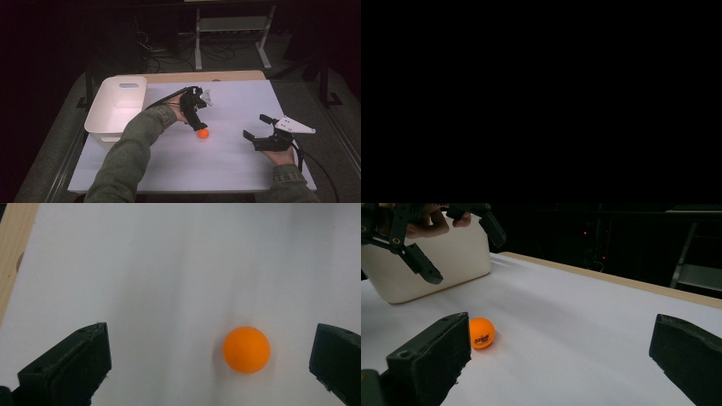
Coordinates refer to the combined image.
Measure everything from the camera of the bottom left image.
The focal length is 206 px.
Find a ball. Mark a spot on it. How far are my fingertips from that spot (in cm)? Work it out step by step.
Where the fingertips would meet: at (209, 329), depth ≈ 11.4 cm
Ball: at (246, 349), depth ≈ 16.2 cm
Forward = object depth - fingertip depth = 16.2 - 11.4 = 4.8 cm
Right of the fingertips ≈ 3.4 cm
Down from the fingertips ≈ 1.8 cm
Total distance = sqrt(forward^2 + right^2 + down^2) = sqrt(4.8^2 + 3.4^2 + 1.8^2) = 6.2 cm
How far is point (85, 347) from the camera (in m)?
0.070
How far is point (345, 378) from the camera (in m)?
0.062
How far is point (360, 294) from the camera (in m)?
0.189
